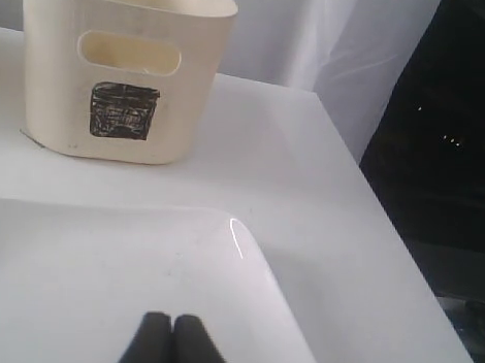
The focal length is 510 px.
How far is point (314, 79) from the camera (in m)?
0.799
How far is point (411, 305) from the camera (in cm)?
42.3
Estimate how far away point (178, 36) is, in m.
0.396
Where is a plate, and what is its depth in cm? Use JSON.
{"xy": [51, 295], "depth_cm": 33.8}
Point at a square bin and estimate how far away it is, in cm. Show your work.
Pixel: (128, 80)
Edges: (25, 75), (214, 75)
Apparent size = 214 - 25 = 189 px
Real size ~ 16.1 cm
Depth = focal length * real size / apparent size = 510 * 16.1 / 189 = 43.4 cm
